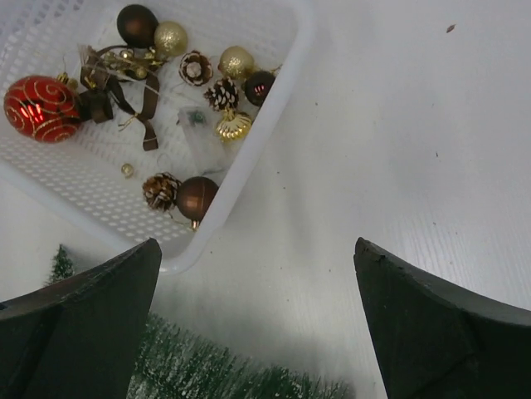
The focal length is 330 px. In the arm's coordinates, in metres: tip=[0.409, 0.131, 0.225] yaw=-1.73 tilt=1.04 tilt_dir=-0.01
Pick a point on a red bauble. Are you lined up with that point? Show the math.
Red bauble: pixel (36, 109)
Spot straight below the gripper: (306, 250)
Gap right in the picture ≈ -0.282 m
Gap up in the picture ≈ 0.150 m
Picture right, in the arm's axes = (cos(yaw), sin(yaw)) = (cos(-1.73), sin(-1.73)) = (-0.159, -0.987)
Picture up, in the arm's axes = (-sin(yaw), cos(yaw)) = (0.987, -0.159)
Move = gap right * picture right + gap up * picture up = -0.282 * (-0.159, -0.987) + 0.150 * (0.987, -0.159) = (0.193, 0.254) m
New position = tip + move = (0.409, 0.131) + (0.193, 0.254) = (0.602, 0.385) m
Distance to move = sqrt(0.193^2 + 0.254^2) = 0.319 m
Lined up (within 0.02 m)? 0.319 >= 0.02, so no
